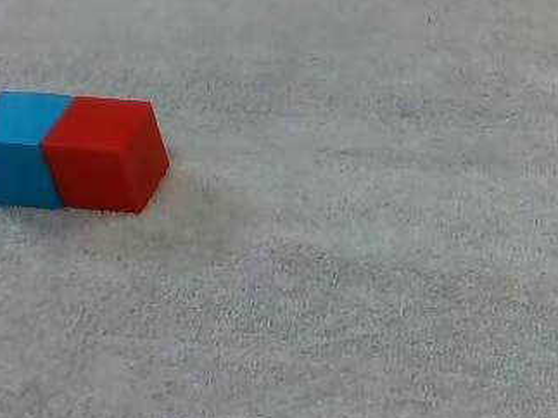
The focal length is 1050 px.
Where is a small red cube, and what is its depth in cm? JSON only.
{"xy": [106, 156], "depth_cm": 47.5}
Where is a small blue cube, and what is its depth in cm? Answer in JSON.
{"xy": [6, 135], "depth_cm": 48.4}
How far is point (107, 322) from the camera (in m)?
0.448
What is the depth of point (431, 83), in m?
0.556
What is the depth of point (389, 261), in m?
0.460
